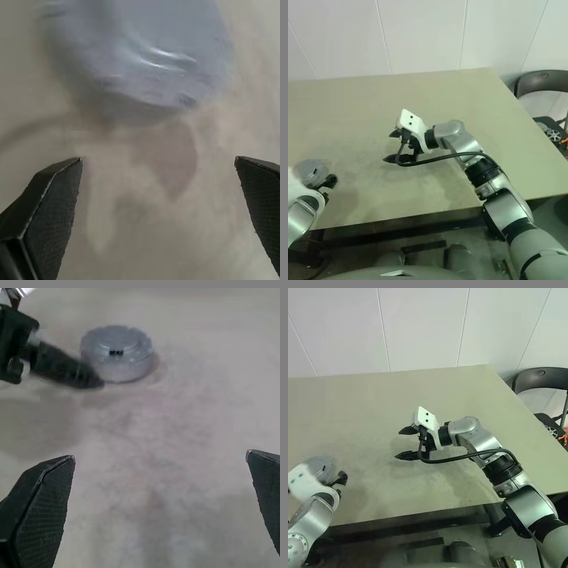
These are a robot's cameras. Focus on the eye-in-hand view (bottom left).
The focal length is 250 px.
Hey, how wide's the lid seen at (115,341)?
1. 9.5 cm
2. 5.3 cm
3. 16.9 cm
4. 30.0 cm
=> 1. 9.5 cm
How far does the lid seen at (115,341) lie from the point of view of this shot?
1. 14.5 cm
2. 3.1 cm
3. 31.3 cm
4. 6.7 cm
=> 3. 31.3 cm
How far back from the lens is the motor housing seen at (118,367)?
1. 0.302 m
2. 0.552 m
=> 1. 0.302 m
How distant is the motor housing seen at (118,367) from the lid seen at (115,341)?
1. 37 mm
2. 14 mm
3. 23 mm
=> 1. 37 mm
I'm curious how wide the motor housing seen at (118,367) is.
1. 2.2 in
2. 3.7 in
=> 2. 3.7 in
